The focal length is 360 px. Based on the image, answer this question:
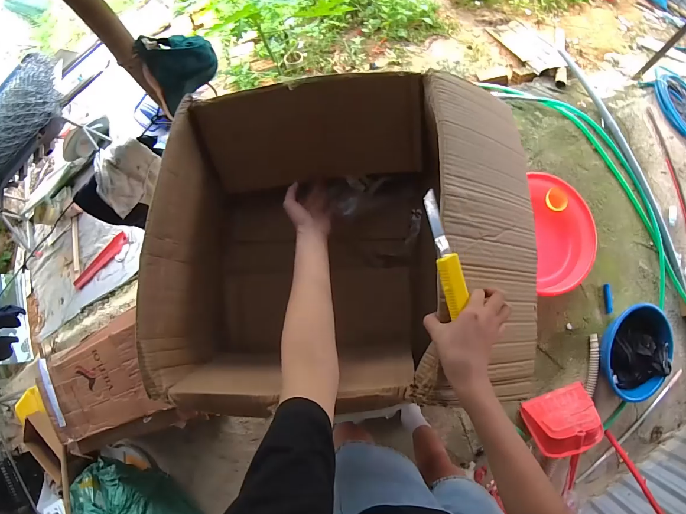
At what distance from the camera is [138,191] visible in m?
0.904

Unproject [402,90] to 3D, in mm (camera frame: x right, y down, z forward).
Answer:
(99, -281, 561)

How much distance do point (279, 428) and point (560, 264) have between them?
1.332m

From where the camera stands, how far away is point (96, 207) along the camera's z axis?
2.819 feet

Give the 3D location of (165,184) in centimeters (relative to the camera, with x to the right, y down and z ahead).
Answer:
(-29.9, -12.6, 55.4)

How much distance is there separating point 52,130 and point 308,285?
161.8 centimetres

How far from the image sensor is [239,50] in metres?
1.963

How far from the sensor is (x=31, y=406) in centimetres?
124.4

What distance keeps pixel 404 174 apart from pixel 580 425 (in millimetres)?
1039

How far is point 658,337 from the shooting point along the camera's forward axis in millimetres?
1039

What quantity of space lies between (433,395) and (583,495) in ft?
4.538

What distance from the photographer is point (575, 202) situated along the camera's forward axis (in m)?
1.177

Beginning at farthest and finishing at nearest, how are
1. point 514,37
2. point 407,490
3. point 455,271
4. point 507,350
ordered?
point 514,37
point 407,490
point 507,350
point 455,271

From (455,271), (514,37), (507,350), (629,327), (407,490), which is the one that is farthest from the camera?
(514,37)

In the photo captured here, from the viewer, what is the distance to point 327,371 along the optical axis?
386 mm

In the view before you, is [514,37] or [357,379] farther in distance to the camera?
[514,37]

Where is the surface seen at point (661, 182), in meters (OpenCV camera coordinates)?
(1.587, -0.419, 1.268)

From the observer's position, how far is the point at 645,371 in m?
1.042

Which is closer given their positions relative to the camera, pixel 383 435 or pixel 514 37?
pixel 383 435

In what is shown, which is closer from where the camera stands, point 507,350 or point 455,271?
point 455,271

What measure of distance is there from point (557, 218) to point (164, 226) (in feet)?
4.368

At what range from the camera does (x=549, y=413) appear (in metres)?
1.076

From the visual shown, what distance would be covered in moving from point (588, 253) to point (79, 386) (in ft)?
6.657
